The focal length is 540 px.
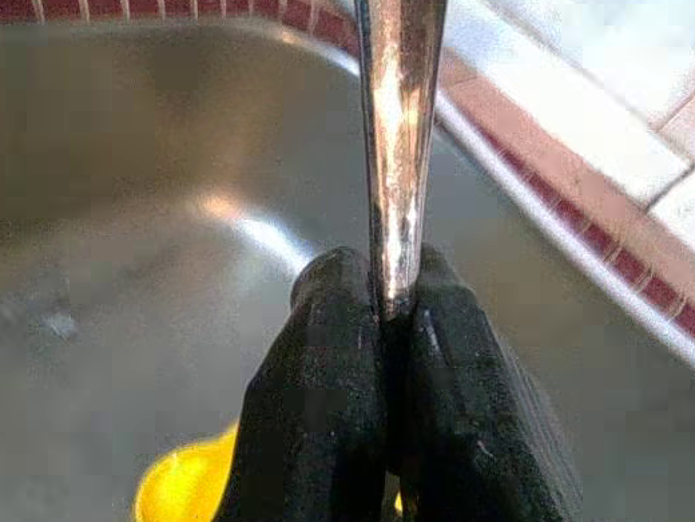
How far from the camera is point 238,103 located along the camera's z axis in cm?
30.2

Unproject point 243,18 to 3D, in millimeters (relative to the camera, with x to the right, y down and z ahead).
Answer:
(-54, -127, 272)

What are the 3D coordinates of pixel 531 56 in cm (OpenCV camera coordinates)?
(11.3, -12.5, 32.8)

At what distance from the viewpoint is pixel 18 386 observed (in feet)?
0.818

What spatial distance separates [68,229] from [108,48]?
10.7 cm

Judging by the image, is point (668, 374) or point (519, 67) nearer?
point (668, 374)

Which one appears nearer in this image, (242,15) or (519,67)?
(242,15)

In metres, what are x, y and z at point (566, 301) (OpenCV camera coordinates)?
(0.110, 0.020, 0.277)

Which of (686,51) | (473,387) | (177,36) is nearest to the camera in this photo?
(473,387)

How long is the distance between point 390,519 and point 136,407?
0.747ft

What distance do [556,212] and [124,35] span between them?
0.224 metres

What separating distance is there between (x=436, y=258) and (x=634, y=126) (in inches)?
11.16

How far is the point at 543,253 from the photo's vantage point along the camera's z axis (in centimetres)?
27.4

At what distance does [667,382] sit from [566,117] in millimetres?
162

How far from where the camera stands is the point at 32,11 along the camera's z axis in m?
0.192

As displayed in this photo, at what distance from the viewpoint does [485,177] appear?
27.8 centimetres

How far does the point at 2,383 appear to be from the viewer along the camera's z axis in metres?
0.247

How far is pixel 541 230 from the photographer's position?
10.66 inches

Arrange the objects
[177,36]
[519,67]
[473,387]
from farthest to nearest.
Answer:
[519,67]
[177,36]
[473,387]

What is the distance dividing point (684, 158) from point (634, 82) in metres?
0.052

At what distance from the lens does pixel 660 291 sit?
0.275m

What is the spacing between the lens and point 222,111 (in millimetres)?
302

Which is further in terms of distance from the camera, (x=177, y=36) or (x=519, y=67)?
(x=519, y=67)
